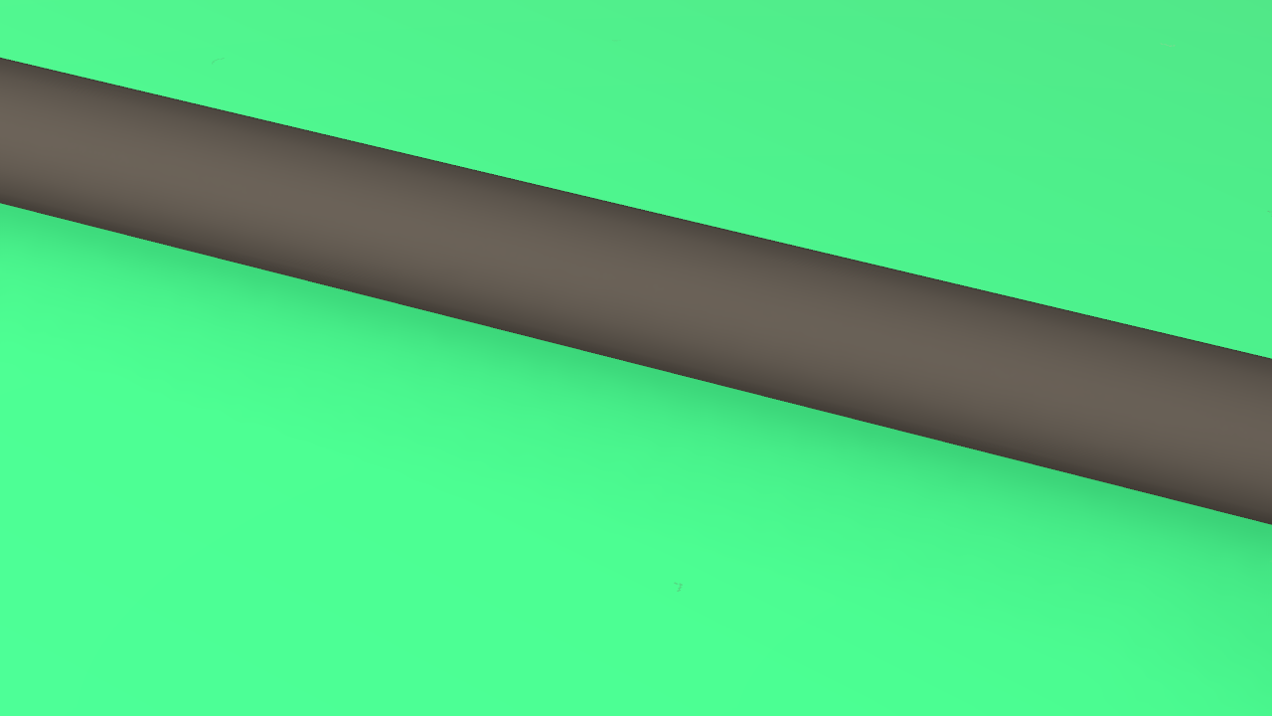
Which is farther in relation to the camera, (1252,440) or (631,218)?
(631,218)

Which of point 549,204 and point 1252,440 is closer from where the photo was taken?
point 1252,440

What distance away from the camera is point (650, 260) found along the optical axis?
0.53m

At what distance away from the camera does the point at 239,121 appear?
55.6 cm

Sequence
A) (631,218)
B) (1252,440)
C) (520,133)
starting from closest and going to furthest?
(1252,440) → (631,218) → (520,133)

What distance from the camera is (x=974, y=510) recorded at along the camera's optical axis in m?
0.51

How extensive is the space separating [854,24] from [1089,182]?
78 millimetres

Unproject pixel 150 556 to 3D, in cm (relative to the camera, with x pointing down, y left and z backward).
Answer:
(2.9, 7.2, -48.6)

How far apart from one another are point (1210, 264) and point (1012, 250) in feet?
0.12

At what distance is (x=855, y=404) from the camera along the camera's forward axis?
0.52 m

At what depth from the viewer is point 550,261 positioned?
530mm

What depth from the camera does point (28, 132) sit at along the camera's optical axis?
1.839ft

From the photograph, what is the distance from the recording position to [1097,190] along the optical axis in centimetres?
60.6

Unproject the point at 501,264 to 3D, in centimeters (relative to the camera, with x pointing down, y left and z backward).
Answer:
(-1.5, 2.2, -53.3)

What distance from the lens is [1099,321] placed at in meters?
0.51

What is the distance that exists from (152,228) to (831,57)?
0.16m

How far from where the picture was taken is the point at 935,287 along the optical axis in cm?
51.7

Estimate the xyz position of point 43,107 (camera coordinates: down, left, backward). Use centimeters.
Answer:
(-4.3, 10.1, -56.1)

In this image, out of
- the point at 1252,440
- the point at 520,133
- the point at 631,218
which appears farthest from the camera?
the point at 520,133

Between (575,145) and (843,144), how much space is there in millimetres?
50

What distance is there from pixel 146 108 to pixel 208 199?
0.02m

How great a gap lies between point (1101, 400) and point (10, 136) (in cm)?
19.3
